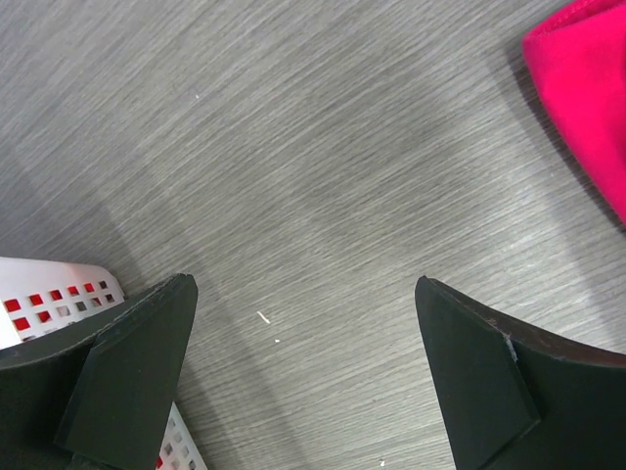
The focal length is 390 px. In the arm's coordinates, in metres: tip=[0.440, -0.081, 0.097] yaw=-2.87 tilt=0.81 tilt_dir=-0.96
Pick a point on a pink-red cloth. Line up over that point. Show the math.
Pink-red cloth: at (574, 53)
Where the gripper would land: (352, 251)
Error right in the picture ~ 0.098 m
Error up in the picture ~ 0.092 m
Picture right, in the arm's axes = (cos(yaw), sin(yaw)) = (cos(-2.87), sin(-2.87)) = (-0.963, -0.268)
Picture up, in the arm's axes = (-sin(yaw), cos(yaw)) = (0.268, -0.963)
Move = error right * picture right + error up * picture up = 0.098 * (-0.963, -0.268) + 0.092 * (0.268, -0.963) = (-0.070, -0.115) m
Target = tip + move = (0.440, -0.081) + (-0.070, -0.115) = (0.370, -0.196) m
Length of the move = sqrt((-0.070)**2 + (-0.115)**2) = 0.135 m
Lined up to begin with (within 0.02 m)? 0.135 >= 0.02, so no
